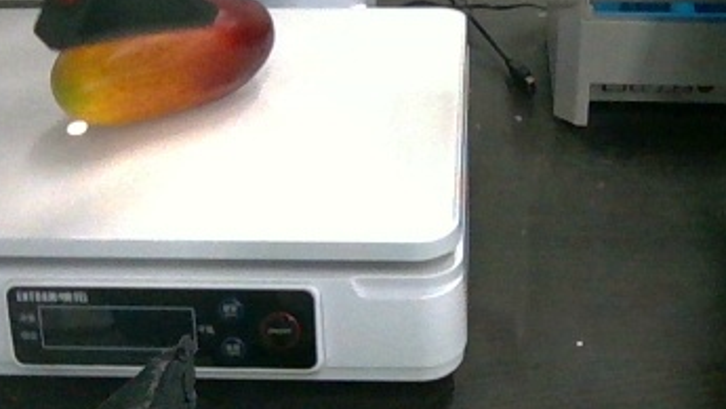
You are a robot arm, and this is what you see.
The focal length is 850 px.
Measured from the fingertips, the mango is 34.4 cm away.
